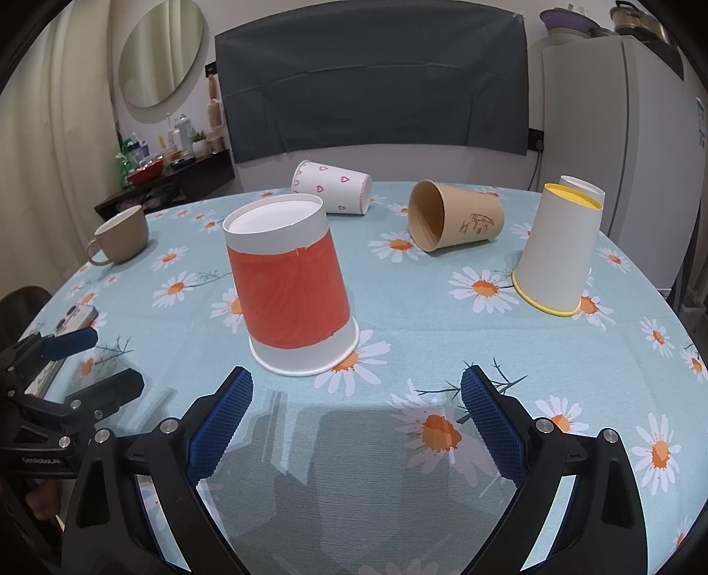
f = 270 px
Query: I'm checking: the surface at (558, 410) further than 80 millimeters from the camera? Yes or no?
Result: Yes
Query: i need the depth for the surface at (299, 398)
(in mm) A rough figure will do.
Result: 147 millimeters
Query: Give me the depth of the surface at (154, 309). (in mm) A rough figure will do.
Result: 223 millimeters
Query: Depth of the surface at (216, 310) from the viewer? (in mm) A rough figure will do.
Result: 214 millimeters
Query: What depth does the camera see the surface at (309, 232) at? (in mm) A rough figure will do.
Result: 119 millimeters
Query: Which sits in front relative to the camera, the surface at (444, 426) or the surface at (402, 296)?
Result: The surface at (444, 426)
